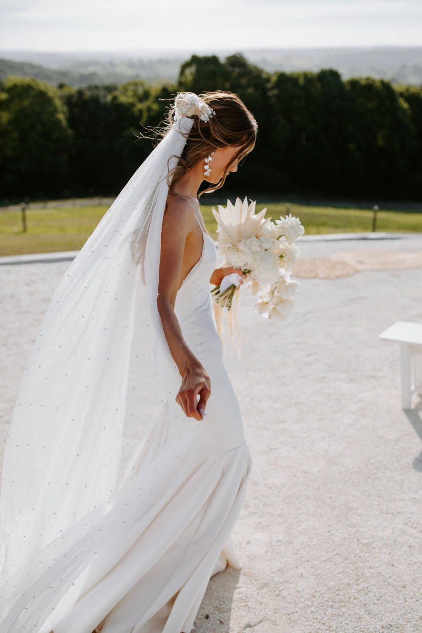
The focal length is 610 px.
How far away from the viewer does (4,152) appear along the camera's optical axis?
146 ft

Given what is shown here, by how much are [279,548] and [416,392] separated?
2.53 meters

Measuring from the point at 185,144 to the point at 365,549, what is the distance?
7.93 feet

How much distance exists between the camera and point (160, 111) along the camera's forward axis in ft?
152

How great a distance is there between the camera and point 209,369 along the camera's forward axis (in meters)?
2.85

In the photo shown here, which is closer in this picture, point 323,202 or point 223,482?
point 223,482

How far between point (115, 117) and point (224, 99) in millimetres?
48349

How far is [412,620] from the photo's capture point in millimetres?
2891

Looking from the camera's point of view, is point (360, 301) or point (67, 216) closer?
point (360, 301)

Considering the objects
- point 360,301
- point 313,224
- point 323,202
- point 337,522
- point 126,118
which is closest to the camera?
point 337,522

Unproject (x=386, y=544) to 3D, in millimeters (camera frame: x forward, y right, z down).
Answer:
(3480, 1004, 1304)

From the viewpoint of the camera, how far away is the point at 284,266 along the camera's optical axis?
371 centimetres

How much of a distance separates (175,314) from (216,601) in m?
1.50

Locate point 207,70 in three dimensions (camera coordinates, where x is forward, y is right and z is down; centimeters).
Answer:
(4550, -24, -1844)

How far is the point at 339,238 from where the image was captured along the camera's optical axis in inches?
543

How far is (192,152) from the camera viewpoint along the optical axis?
9.16 feet

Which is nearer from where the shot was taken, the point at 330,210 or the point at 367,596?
the point at 367,596

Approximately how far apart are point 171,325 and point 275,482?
205 centimetres

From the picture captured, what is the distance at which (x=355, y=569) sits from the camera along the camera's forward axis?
3.26 metres

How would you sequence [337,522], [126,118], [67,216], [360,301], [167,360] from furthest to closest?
[126,118]
[67,216]
[360,301]
[337,522]
[167,360]

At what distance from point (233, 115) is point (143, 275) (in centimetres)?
84

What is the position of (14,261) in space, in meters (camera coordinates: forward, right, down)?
(11.16, -3.61, -1.02)

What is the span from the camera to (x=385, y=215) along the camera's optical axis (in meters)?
27.3
